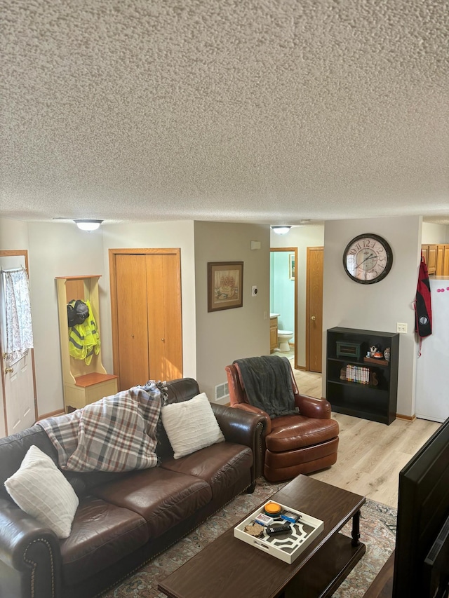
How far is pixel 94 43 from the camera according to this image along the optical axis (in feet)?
2.41

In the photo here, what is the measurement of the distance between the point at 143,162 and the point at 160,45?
105 centimetres

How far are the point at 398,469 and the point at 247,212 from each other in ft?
8.87

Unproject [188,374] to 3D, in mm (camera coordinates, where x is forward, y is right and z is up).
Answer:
(5293, -436, -906)

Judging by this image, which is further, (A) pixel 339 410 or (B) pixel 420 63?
(A) pixel 339 410

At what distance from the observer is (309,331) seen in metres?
7.21

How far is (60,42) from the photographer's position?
0.72m

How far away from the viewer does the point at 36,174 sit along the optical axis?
1970 millimetres

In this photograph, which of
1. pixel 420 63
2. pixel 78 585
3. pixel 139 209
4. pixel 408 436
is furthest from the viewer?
pixel 408 436

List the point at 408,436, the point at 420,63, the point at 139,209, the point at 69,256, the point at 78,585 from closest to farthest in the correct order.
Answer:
1. the point at 420,63
2. the point at 78,585
3. the point at 139,209
4. the point at 408,436
5. the point at 69,256

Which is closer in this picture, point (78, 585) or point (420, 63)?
point (420, 63)

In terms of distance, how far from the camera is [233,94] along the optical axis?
3.31ft

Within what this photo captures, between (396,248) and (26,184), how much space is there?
4081 millimetres

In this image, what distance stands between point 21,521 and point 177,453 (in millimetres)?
1357

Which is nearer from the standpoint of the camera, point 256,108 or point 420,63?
point 420,63

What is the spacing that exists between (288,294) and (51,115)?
325 inches

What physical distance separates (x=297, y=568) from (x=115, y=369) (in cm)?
434

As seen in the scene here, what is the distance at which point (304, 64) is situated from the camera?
0.84 m

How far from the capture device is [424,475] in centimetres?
136

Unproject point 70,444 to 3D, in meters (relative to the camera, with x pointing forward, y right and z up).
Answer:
(3.00, -1.05, -1.00)

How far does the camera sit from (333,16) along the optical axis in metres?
0.65

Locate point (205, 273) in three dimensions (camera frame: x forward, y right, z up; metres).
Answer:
(5.23, -0.23, 0.31)

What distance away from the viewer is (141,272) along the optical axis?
5695 millimetres
